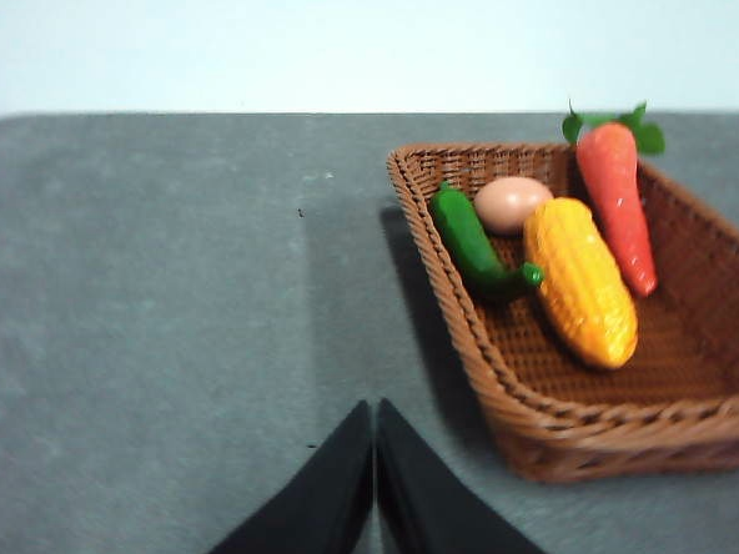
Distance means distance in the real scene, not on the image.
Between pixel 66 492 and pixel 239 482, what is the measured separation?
71 millimetres

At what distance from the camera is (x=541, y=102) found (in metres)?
0.763

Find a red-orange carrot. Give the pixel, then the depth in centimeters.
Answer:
[619,202], 38.8 centimeters

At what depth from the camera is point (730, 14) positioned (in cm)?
73.8

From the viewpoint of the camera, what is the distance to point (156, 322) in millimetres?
341

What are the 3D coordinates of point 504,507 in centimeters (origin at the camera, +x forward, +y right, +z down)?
(24.2, 5.8, 9.8)

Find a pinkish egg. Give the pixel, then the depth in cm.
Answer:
(513, 205), 40.1 cm

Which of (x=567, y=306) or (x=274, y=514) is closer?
(x=274, y=514)

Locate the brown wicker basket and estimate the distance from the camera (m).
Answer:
(491, 366), 0.224 m

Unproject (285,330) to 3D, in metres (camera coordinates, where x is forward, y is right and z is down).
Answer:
(0.339, -0.050, 0.032)

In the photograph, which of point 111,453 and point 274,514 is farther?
point 111,453

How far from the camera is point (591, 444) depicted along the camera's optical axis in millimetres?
196

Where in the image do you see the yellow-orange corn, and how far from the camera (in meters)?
(579, 281), 0.305 meters

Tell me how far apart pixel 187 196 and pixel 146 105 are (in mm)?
261

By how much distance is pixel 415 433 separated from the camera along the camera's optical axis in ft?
0.331

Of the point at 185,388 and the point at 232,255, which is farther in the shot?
the point at 232,255

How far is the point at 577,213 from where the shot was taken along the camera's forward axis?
13.85 inches

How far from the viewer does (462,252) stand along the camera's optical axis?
361 mm

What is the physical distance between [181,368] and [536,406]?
191 mm

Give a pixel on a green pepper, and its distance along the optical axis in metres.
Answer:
(473,242), 0.365 metres

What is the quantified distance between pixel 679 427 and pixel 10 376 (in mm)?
311

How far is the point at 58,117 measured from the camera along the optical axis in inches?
25.77
